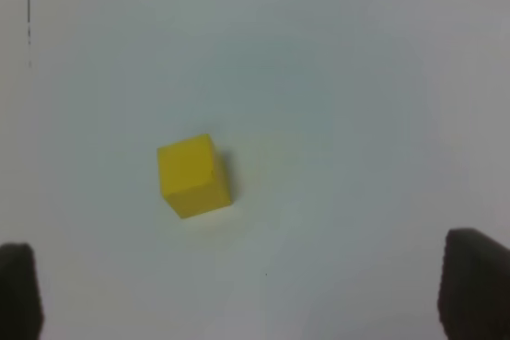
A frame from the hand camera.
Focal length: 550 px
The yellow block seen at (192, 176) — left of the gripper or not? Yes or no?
Yes.
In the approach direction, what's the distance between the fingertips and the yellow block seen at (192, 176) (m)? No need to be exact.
0.25 m.
